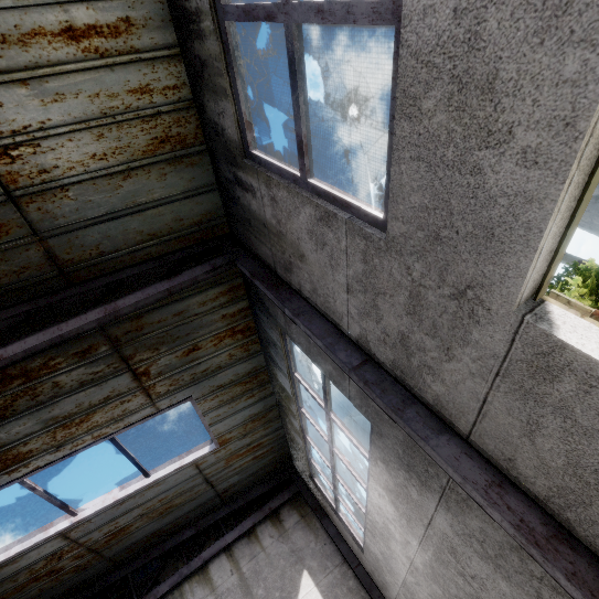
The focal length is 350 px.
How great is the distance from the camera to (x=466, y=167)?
162 cm

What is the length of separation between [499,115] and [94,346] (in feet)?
18.2

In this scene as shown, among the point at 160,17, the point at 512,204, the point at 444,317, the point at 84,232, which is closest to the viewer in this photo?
the point at 512,204

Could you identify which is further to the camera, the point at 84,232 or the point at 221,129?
the point at 84,232

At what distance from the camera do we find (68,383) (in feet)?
17.5

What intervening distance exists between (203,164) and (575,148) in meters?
4.13

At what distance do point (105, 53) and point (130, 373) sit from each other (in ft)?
13.9

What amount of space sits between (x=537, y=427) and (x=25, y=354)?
4.62 meters

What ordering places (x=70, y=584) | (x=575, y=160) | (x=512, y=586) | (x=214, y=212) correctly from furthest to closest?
1. (x=70, y=584)
2. (x=214, y=212)
3. (x=512, y=586)
4. (x=575, y=160)

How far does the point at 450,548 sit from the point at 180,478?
629 centimetres

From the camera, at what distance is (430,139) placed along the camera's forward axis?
172 cm

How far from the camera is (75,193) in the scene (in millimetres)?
4106

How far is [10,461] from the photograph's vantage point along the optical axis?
221 inches

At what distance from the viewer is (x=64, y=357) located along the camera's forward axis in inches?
201

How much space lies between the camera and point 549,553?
77.4 inches

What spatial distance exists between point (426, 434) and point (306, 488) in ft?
27.3

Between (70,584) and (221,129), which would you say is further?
(70,584)

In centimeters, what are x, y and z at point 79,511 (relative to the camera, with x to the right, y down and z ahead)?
(-442, 429, 718)

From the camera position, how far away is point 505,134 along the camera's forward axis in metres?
1.42

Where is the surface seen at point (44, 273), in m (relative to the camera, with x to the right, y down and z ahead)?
(-3.03, -0.30, 4.39)

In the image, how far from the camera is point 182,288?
175 inches

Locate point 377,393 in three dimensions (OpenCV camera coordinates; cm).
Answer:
(67, 80, 293)

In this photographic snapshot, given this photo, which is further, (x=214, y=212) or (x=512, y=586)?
(x=214, y=212)
